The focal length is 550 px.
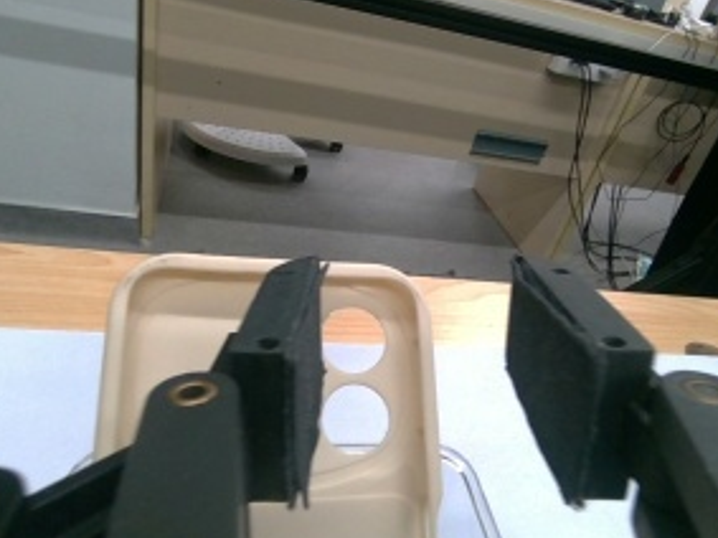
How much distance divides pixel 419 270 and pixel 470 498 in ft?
4.46

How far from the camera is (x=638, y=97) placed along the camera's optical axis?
1432 mm

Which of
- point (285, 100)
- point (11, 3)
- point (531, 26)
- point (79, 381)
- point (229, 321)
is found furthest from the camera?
point (285, 100)

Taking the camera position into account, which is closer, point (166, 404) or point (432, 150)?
point (166, 404)

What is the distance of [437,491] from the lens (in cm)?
12.9

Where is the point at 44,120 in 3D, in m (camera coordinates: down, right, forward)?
(-0.319, -0.676, 1.179)

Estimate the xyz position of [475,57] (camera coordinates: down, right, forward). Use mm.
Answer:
(-501, 276, 1297)

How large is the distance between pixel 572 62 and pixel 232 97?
0.82 meters

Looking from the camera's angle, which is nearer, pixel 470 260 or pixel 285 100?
pixel 285 100

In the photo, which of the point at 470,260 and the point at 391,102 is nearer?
the point at 391,102

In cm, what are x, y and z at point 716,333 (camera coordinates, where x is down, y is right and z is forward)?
(5.2, 28.5, 43.4)

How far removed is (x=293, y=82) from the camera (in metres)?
1.27

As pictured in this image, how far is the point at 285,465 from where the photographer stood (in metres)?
0.08

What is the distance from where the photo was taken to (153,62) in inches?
46.11

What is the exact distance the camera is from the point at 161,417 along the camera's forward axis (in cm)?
6.3

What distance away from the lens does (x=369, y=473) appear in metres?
0.13

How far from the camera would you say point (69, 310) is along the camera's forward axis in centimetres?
29.8

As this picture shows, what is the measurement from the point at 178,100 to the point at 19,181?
0.41 meters

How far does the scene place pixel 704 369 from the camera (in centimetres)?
35.3

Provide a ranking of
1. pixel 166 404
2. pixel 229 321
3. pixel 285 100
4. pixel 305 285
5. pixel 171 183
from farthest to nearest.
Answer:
1. pixel 171 183
2. pixel 285 100
3. pixel 229 321
4. pixel 305 285
5. pixel 166 404

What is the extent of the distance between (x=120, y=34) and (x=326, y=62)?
0.43 meters

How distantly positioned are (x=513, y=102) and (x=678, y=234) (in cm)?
52.9

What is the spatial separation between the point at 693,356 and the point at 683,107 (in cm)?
138.6
